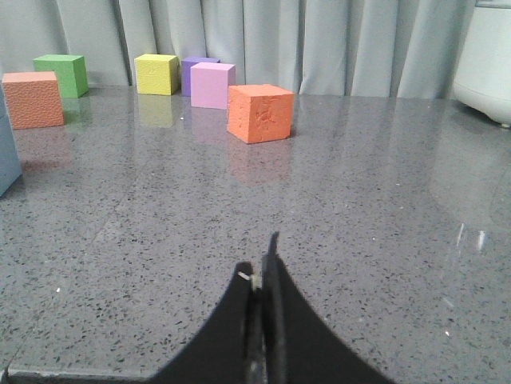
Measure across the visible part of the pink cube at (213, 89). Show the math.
Real span ≈ 6.8 cm
Endpoints: (213, 63), (213, 107)
Span in pixels = 107 - 63 = 44 px
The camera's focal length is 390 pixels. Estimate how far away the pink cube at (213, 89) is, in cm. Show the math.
Distance from the camera = focal length × real span / span in pixels = 390 × 6.8 / 44 = 60.3 cm
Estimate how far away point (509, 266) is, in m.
0.28
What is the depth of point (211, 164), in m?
0.43
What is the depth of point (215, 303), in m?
0.23
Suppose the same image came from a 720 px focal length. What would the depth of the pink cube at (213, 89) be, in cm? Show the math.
Distance from the camera = focal length × real span / span in pixels = 720 × 6.8 / 44 = 111.3 cm
